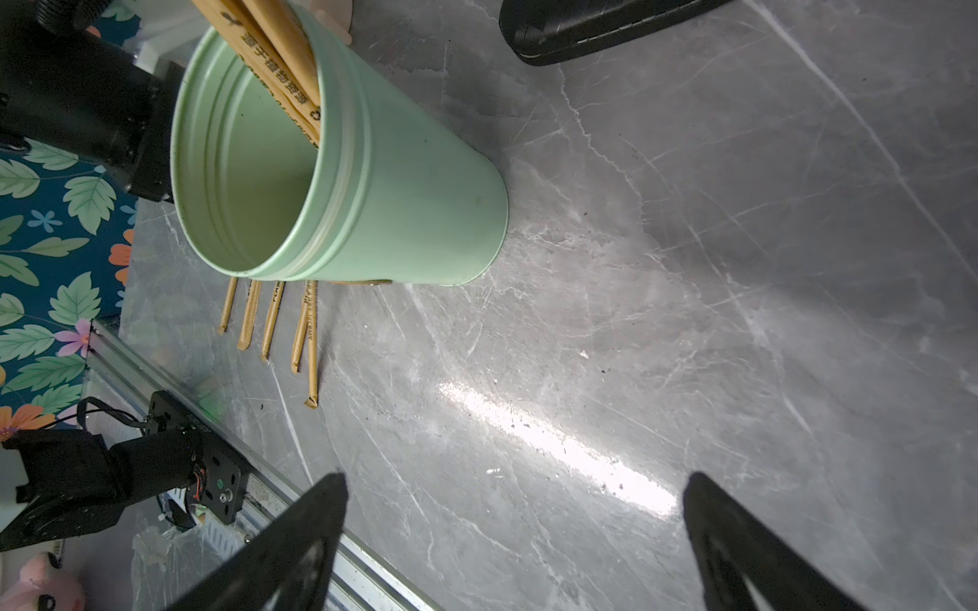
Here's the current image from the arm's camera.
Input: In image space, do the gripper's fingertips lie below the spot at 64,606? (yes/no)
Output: no
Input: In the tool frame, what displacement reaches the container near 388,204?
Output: 5.1 cm left, then 5.5 cm up, then 8.7 cm forward
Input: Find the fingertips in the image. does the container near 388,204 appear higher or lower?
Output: higher
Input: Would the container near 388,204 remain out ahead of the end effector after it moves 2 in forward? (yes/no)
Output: yes
